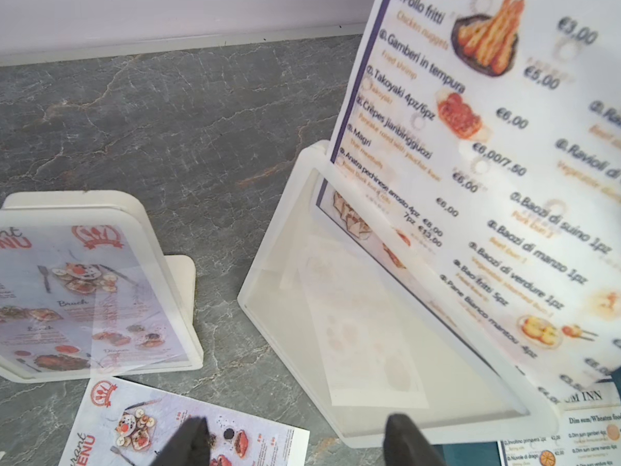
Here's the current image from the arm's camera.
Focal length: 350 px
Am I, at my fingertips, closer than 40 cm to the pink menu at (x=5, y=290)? Yep
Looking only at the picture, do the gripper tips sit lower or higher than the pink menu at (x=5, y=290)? Lower
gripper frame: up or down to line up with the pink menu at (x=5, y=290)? Down
